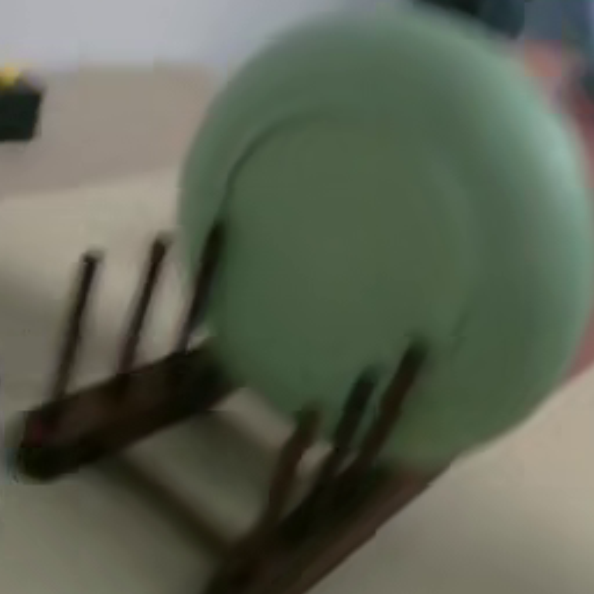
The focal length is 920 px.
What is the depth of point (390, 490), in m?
0.361
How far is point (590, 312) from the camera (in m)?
0.282
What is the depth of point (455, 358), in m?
0.290
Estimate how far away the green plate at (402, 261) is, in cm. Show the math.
Actual size ≈ 14.9 cm
Edges: (328, 21), (461, 451)
Size in pixels = √((461 − 328)² + (451 − 21)²) = 450 px
Distance from the camera = focal length × actual size ÷ size in pixels = 920 × 14.9 ÷ 450 = 30.5 cm
